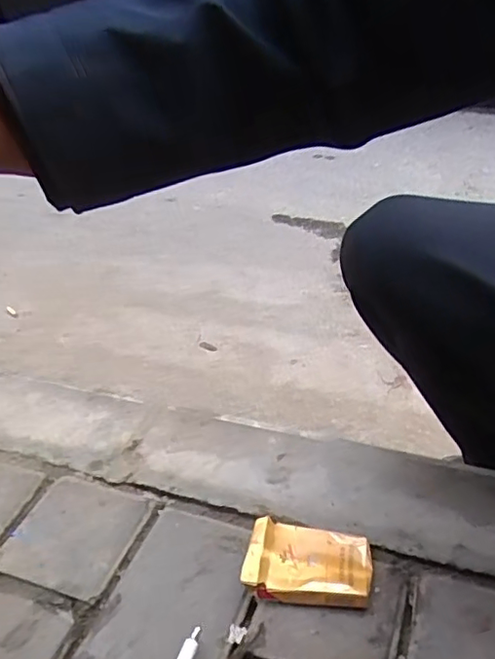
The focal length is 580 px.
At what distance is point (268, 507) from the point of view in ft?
1.87

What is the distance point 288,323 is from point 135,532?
64.0 centimetres

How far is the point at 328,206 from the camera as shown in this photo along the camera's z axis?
1.49 meters

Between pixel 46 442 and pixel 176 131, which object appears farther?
pixel 46 442

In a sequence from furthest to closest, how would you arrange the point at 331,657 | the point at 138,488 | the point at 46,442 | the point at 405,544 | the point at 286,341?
the point at 286,341 → the point at 46,442 → the point at 138,488 → the point at 405,544 → the point at 331,657

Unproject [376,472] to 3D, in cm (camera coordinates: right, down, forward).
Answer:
(13.6, 15.0, 59.8)

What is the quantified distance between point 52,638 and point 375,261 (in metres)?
0.41

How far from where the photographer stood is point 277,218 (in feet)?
4.90

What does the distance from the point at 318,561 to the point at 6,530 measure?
31.0 centimetres

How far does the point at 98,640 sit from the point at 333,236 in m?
1.09

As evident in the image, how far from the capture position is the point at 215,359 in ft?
3.48

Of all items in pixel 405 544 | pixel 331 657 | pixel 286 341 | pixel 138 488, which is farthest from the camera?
pixel 286 341

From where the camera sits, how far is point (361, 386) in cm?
96.4

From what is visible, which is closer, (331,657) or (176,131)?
(176,131)

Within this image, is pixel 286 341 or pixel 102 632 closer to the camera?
pixel 102 632

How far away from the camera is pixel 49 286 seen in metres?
1.35

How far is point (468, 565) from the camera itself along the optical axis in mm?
506

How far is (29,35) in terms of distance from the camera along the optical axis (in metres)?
0.29

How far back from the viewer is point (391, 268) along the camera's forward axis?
0.47m

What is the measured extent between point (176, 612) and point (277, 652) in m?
0.09

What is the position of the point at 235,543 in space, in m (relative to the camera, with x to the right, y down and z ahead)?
(-0.011, 0.204, 0.545)

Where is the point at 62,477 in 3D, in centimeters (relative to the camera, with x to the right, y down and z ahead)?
(-19.9, 16.0, 62.6)

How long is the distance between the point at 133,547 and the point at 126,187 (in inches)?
14.37
